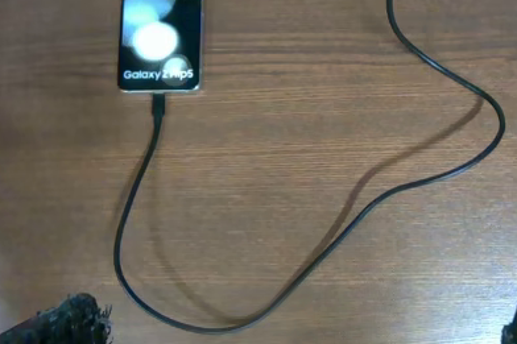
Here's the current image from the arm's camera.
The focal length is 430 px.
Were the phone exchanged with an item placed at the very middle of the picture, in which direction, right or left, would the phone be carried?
right
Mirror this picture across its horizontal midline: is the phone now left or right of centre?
left
